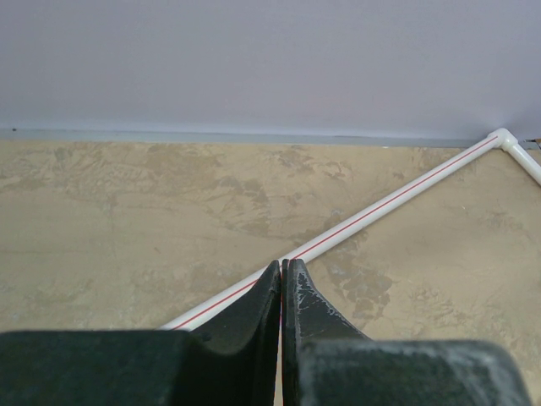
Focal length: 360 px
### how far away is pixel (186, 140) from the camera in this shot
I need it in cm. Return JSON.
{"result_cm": 61.0}

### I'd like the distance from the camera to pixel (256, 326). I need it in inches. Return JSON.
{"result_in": 3.2}

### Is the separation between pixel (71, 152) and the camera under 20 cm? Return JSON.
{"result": false}

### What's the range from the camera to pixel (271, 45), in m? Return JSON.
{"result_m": 0.505}

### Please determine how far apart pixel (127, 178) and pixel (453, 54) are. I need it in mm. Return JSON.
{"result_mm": 540}

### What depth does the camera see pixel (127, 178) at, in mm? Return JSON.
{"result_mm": 555}

